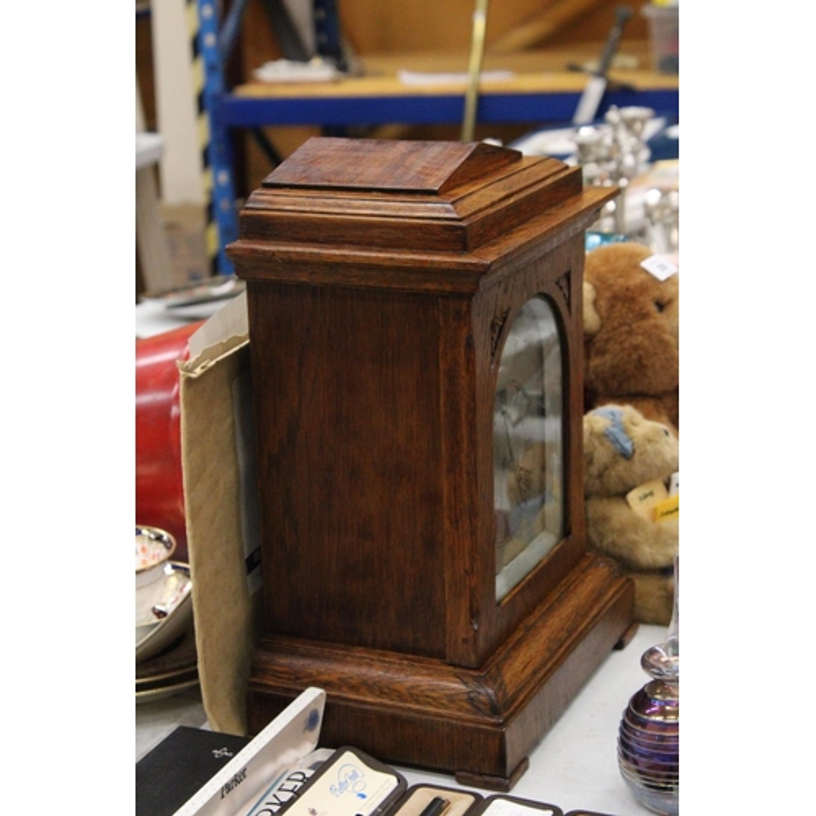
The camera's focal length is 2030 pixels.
Q: is the wooden clock case more distant from the lens than the red round object located at (160, 434)
A: No
Q: Estimate the camera's range to the teddy bear located at (634, 501). (Unit: m)
A: 1.50 metres
Q: Roughly how far is the teddy bear located at (634, 501) from the white plate located at (170, 604) in the actual scene in m?
A: 0.35 metres
Q: What is the depth value of the white plate located at (170, 604) in m?
A: 1.44 metres
